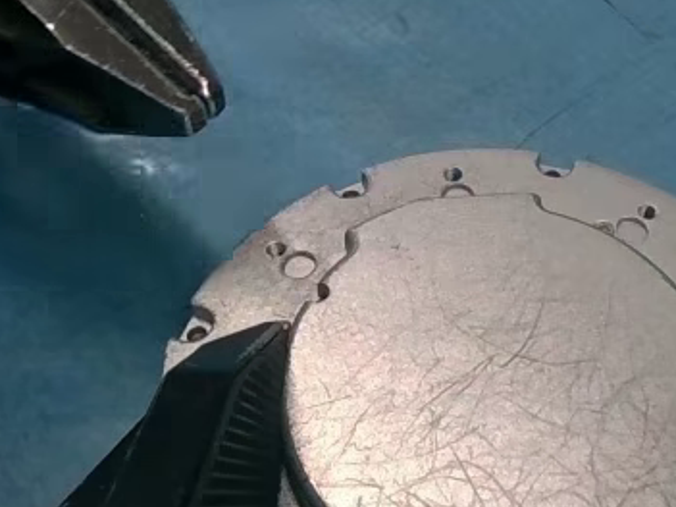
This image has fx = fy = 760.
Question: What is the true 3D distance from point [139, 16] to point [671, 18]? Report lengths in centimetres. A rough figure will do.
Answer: Roughly 14 centimetres.

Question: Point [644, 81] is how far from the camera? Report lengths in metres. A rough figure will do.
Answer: That's 0.18 metres.

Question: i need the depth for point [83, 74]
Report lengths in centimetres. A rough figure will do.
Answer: 11 centimetres from the camera.

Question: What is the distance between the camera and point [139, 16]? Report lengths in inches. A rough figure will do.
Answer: About 4 inches.

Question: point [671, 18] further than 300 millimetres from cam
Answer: no

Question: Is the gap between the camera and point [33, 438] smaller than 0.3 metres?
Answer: yes

